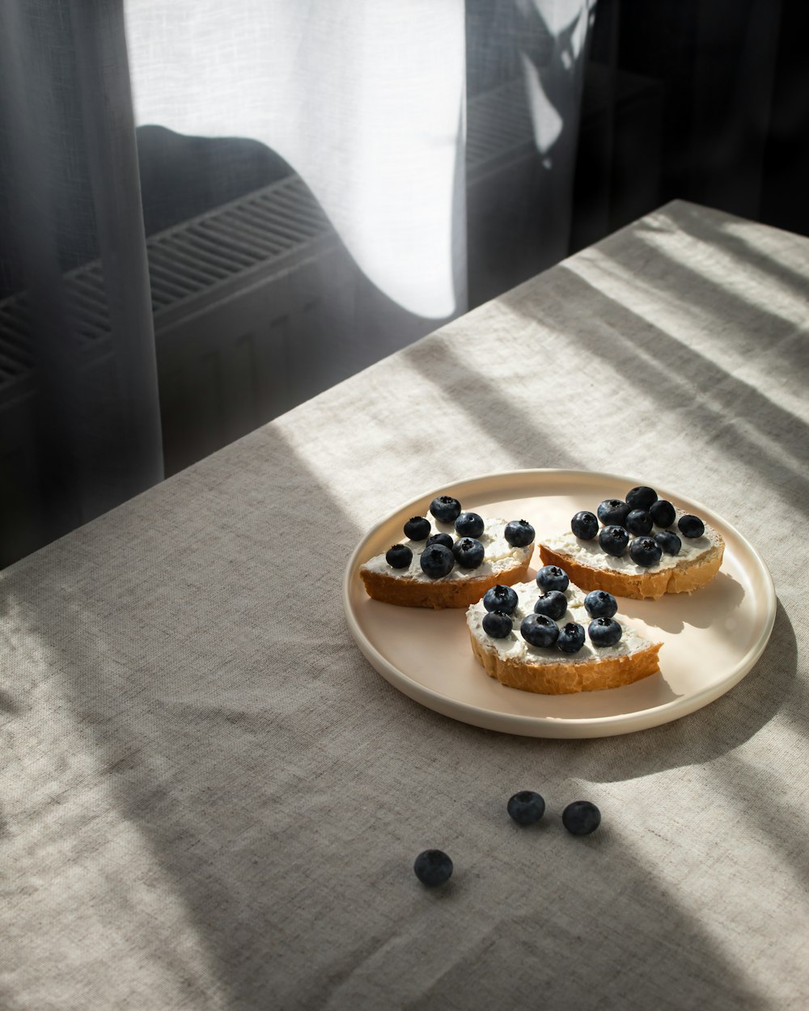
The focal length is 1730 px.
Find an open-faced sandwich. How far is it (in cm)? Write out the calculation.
Location: (636, 547)
Opposite edges: (539, 545), (723, 549)
Span in pixels = √((723 − 539)² + (549 − 545)²) = 184 px
Real span ≈ 9.3 cm
Depth = focal length × real span / span in pixels = 1730 × 9.3 / 184 = 87.4 cm
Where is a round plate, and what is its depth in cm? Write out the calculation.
Location: (674, 622)
Opposite edges: (346, 613), (771, 628)
Span in pixels = √((771 − 346)² + (628 − 613)²) = 425 px
Real span ≈ 20.8 cm
Depth = focal length × real span / span in pixels = 1730 × 20.8 / 425 = 84.7 cm
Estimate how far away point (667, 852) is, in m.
0.75
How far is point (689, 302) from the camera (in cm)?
115.3
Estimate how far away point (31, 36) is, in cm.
102.9
